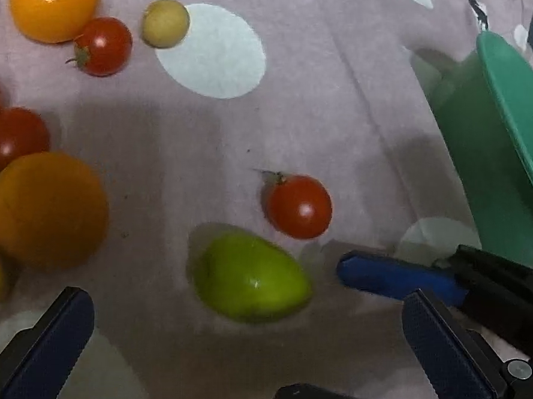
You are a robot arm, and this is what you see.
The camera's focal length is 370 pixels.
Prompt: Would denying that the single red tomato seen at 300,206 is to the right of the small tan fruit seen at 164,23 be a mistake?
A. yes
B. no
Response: A.

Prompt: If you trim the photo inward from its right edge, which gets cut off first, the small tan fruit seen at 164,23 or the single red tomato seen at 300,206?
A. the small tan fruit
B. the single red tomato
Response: B.

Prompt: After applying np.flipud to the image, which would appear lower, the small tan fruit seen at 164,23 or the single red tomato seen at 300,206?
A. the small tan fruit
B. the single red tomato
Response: A.

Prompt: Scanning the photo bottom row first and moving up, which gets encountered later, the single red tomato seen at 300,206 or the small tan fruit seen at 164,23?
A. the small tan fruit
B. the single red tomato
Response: A.

